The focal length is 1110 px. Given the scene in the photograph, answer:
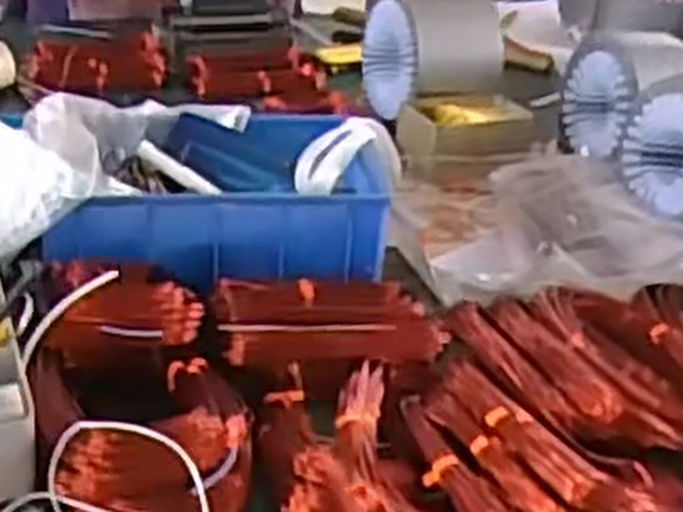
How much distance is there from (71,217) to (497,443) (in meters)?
0.40

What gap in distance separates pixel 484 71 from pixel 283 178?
0.33 metres

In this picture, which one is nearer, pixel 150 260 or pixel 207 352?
pixel 207 352

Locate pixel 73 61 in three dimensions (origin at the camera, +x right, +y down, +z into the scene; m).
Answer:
(-0.325, -0.235, 1.335)

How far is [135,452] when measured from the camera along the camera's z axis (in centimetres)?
61.9

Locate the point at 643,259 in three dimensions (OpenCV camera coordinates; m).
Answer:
(0.271, 0.004, 1.023)

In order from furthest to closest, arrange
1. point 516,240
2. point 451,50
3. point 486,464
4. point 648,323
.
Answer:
point 451,50 → point 516,240 → point 648,323 → point 486,464

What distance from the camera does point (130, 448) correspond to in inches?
24.39

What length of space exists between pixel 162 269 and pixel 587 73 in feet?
1.88

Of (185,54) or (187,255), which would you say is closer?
(187,255)

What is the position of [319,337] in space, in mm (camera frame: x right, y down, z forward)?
(-15, 56, 757)

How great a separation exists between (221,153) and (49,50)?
1.619 feet

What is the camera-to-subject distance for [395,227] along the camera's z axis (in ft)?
3.22

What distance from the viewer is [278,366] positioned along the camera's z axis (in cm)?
75.0

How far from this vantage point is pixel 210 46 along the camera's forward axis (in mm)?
1467

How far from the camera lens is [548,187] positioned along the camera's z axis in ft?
3.72

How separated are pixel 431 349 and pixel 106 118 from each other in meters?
0.41

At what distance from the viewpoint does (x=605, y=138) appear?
120.8cm

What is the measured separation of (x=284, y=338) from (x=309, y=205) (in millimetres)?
170

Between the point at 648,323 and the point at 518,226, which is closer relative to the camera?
the point at 648,323

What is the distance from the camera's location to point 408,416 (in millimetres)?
709

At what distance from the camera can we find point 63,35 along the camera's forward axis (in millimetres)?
1519

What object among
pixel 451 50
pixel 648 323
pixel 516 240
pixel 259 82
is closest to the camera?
pixel 648 323
